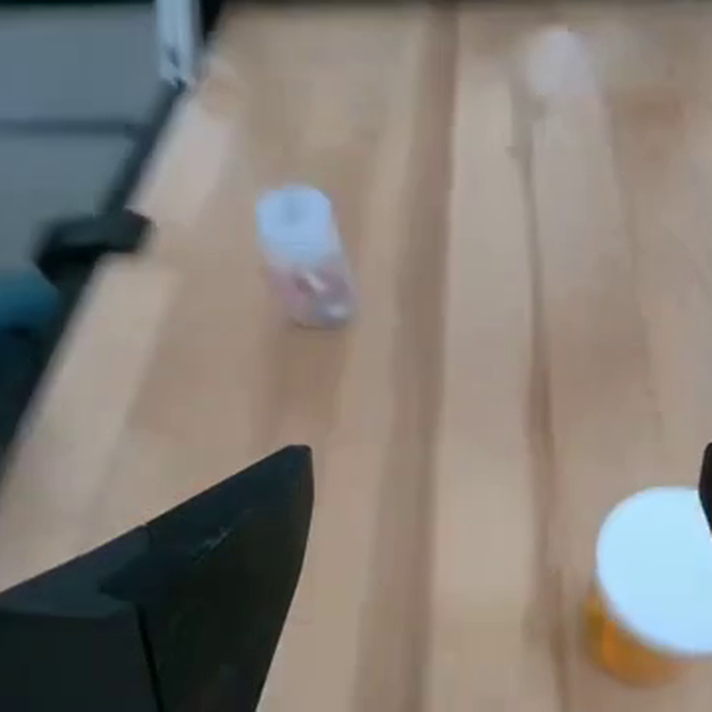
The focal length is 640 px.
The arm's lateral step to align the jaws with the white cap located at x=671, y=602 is 5 centimeters right.
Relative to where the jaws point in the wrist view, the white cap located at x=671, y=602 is 6 centimeters down.
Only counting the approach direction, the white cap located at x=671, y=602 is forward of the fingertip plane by 3 centimeters.
